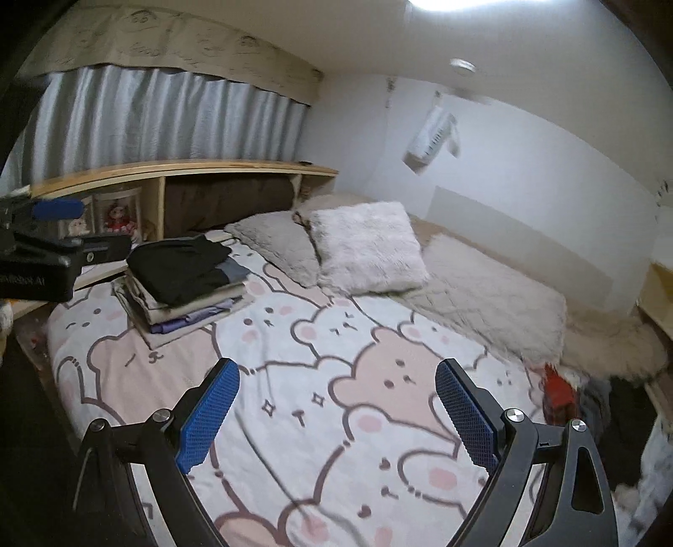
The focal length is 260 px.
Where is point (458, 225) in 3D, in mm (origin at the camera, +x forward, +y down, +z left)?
(1172, -313, -596)

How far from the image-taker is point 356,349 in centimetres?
62.2

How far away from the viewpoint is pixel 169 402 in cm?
34.2

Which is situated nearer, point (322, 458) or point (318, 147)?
point (322, 458)

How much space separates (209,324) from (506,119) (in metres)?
1.464

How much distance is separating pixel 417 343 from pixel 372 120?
1.168 metres

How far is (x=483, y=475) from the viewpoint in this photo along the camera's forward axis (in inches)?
13.36

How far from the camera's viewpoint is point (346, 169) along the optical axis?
1360 millimetres

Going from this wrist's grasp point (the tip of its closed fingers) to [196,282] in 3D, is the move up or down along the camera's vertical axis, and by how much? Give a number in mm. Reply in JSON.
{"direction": "up", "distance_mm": 50}

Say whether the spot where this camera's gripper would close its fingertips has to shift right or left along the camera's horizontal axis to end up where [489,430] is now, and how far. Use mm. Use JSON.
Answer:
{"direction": "right", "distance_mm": 47}

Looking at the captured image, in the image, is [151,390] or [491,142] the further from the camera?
[491,142]

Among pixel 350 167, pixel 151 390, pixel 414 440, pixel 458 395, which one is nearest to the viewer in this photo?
pixel 458 395

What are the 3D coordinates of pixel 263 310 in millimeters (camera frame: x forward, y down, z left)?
(670, 59, 202)

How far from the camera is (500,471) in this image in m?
0.045

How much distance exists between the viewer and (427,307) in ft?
2.776

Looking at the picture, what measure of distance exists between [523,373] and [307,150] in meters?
1.567

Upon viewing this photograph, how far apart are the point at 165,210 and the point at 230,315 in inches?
16.10

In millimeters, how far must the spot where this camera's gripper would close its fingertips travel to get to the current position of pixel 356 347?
516

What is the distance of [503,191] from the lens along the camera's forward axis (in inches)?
39.51

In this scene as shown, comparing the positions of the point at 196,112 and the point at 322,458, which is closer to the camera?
the point at 322,458

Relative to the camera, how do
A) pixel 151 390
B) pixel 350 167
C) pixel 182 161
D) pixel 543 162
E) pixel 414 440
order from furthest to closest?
pixel 350 167, pixel 543 162, pixel 182 161, pixel 414 440, pixel 151 390

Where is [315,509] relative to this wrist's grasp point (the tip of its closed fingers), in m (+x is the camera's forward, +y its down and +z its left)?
(0.134, 0.272, 0.034)

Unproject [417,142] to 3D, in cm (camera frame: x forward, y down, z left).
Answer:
(105.3, -69.4, -37.0)

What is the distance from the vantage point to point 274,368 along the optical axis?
0.506 meters

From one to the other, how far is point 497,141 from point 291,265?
3.677 feet

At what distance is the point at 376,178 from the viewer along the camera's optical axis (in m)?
1.299

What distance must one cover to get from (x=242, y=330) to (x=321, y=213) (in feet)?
1.725
